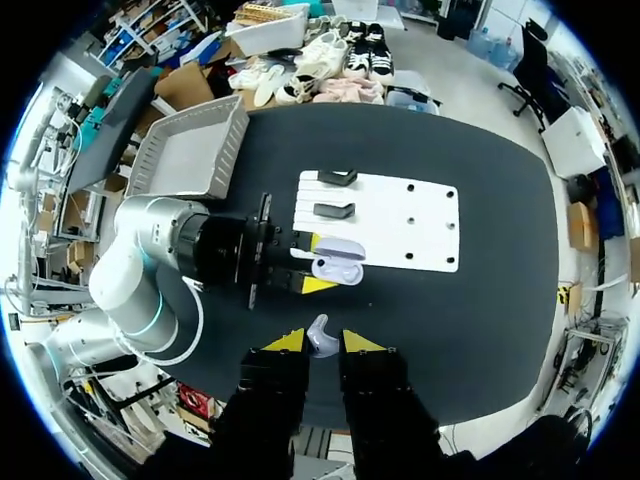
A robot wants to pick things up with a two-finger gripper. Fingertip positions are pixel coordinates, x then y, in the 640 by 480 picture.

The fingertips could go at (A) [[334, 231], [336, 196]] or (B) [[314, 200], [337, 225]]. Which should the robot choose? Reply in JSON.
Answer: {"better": "A", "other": "slips"}

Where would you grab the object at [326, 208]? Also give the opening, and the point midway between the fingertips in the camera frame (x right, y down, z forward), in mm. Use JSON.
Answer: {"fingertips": [[334, 225], [335, 202]], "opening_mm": 41, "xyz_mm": [17, -63, 349]}

